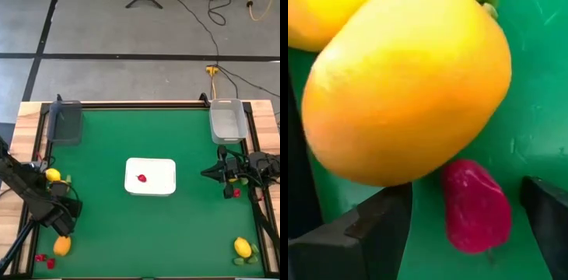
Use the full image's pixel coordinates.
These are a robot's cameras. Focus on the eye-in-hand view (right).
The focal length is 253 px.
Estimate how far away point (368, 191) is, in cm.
11.6
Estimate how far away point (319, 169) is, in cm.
11.9
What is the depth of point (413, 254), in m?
0.117
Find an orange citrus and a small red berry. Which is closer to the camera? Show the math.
Orange citrus: at (406, 86), depth ~ 6.0 cm
Small red berry: at (475, 207), depth ~ 8.9 cm
Compare the depths: 6.0 < 8.9
Answer: orange citrus
